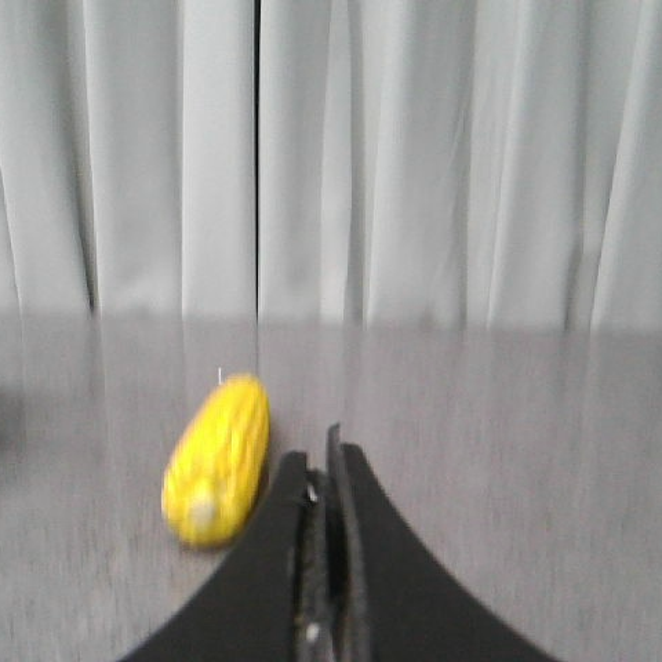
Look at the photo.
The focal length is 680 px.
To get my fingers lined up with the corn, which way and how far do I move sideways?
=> For the corn: 5.4 centimetres left.
